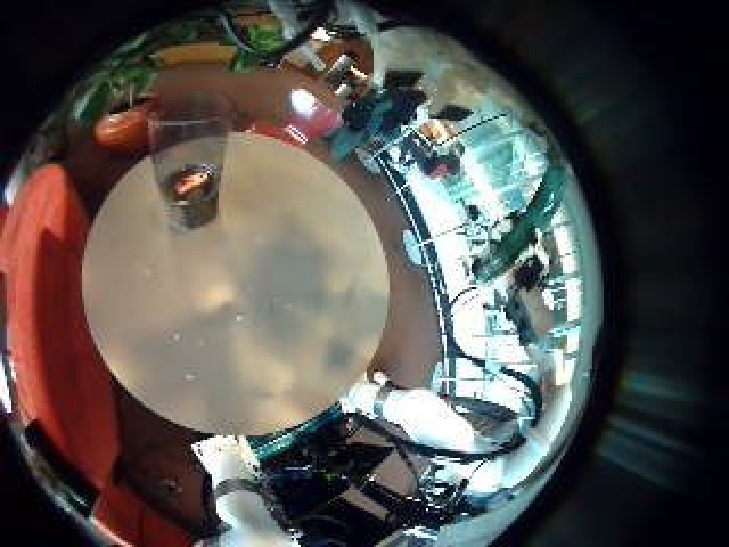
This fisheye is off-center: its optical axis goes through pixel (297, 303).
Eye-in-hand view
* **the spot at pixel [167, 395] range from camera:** 25.4cm.
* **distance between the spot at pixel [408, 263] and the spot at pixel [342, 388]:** 247.8cm.
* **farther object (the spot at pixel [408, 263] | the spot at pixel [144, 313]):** The spot at pixel [408, 263].
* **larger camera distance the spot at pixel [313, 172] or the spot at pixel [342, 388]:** The spot at pixel [313, 172].
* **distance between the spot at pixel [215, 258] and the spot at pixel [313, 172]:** 46.7cm.
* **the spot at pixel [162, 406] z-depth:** 24.4cm.
